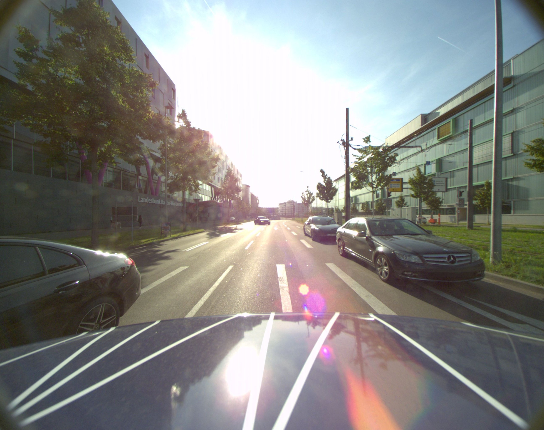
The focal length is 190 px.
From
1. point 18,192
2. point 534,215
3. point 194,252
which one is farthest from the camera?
point 534,215

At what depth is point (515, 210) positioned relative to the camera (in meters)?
30.0

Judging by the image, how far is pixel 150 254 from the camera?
8.98m

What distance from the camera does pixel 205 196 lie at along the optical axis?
190 ft

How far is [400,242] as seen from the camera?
181 inches

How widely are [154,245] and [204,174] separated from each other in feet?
29.2

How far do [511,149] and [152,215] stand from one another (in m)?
58.5

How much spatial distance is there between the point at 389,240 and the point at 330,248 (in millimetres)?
3789

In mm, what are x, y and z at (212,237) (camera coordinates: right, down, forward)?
(-5025, 1656, 15795)

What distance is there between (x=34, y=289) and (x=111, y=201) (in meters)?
27.8

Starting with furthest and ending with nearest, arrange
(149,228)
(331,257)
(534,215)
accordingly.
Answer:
(534,215)
(149,228)
(331,257)

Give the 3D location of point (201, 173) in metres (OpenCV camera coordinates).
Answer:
(-6.49, -3.91, 17.34)

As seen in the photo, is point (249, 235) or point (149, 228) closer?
point (249, 235)

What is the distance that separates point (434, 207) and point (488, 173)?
916cm

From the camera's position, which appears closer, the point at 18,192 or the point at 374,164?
the point at 374,164

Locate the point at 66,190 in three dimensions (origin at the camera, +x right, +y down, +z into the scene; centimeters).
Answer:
(-1970, -258, 1825)

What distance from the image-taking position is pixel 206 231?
837 inches

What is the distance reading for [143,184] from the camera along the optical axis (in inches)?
1219

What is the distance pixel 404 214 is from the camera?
24010mm

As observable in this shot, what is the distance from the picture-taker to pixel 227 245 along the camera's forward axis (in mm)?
10957

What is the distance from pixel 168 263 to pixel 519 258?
12.3 m

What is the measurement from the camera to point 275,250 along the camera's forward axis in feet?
30.2
